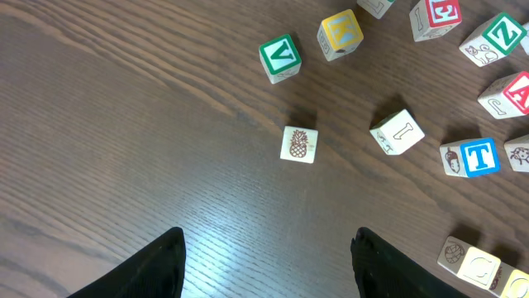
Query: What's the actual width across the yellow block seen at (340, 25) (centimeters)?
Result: 3.0 cm
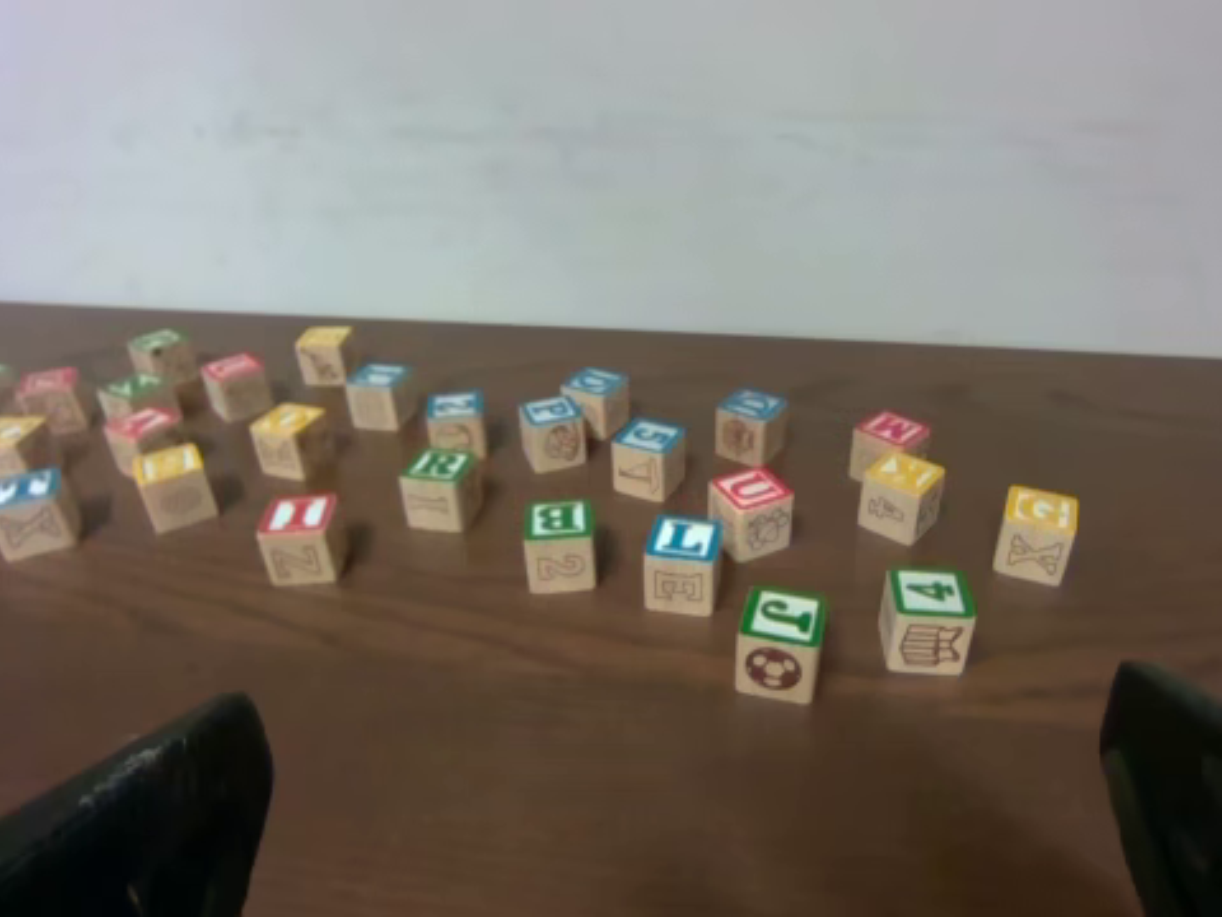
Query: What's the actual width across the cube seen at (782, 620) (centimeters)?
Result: 3.0 cm
